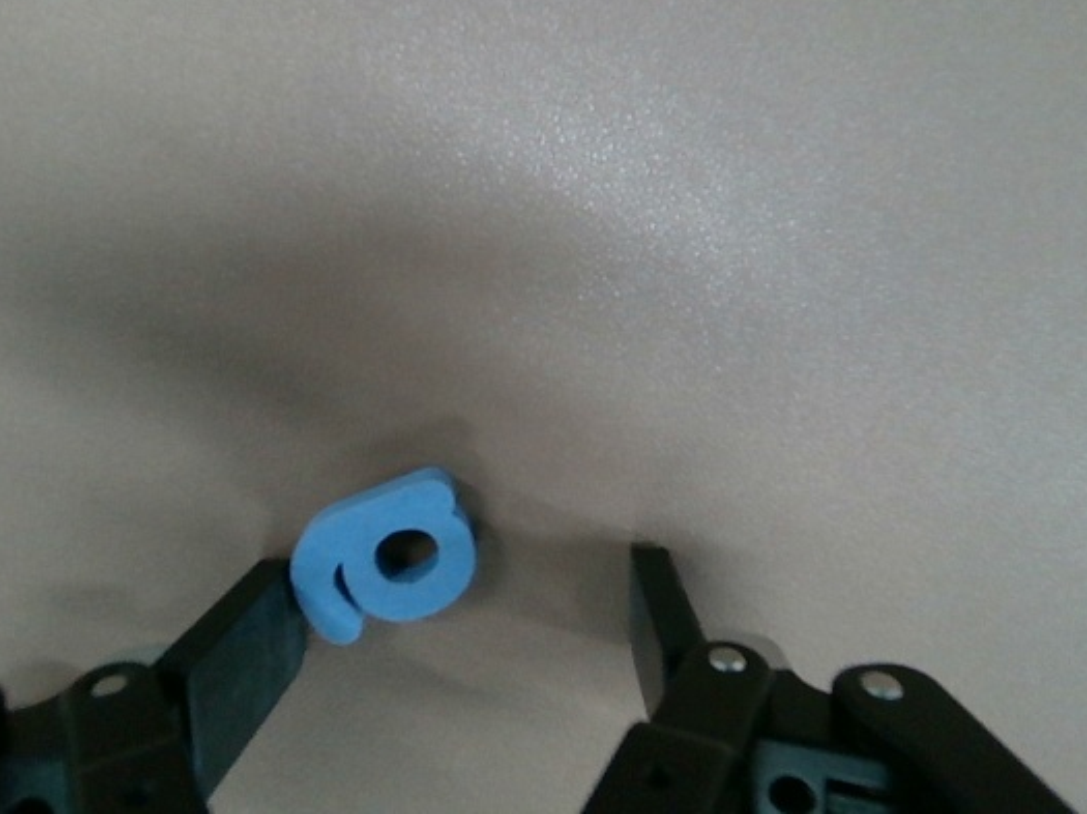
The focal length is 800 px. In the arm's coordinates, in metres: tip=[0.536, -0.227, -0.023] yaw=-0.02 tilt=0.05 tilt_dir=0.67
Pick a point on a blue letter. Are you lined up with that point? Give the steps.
Blue letter: pixel (386, 556)
Spot straight below the gripper: (463, 611)
Error right in the image: about -0.013 m
Error up in the image: about 0.019 m
Image right, in the arm's axes = (cos(yaw), sin(yaw)) = (cos(-0.02), sin(-0.02)) = (1.000, -0.020)
Image up, in the arm's axes = (-sin(yaw), cos(yaw)) = (0.020, 1.000)
Move = error right * image right + error up * image up = -0.013 * (1.000, -0.020) + 0.019 * (0.020, 1.000) = (-0.013, 0.019) m
Goal = tip + move = (0.536, -0.227) + (-0.013, 0.019) = (0.523, -0.208) m
Length of the move = sqrt((-0.013)^2 + 0.019^2) = 0.023 m
Lined up (within 0.02 m)? 0.023 >= 0.02, so no
